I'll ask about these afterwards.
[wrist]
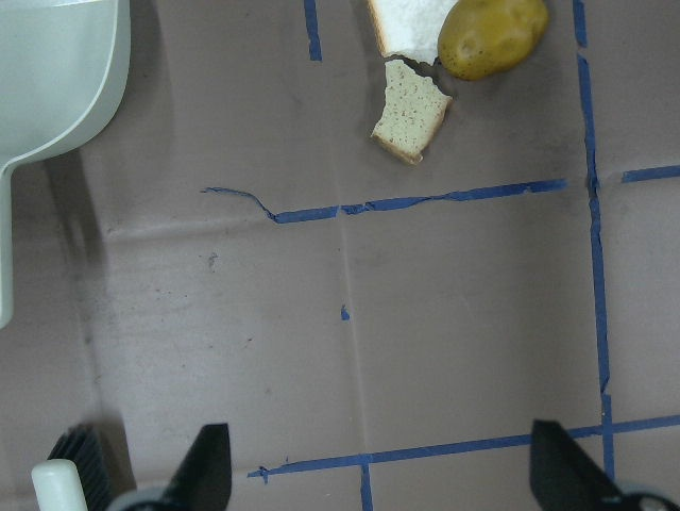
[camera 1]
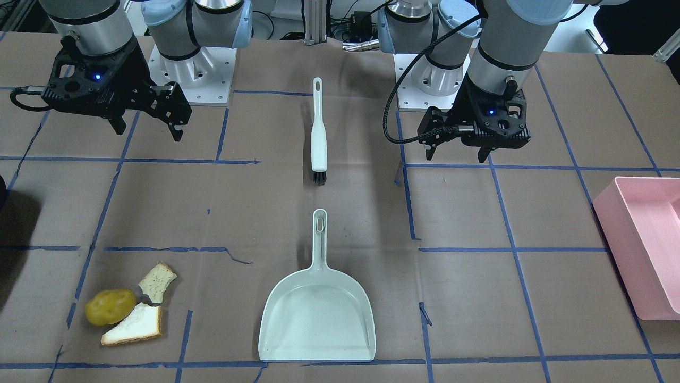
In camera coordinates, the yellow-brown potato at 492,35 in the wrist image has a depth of 39 cm.
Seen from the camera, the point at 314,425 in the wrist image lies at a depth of 47 cm.
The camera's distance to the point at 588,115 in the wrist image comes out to 45 cm.
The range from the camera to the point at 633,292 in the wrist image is 46 cm.
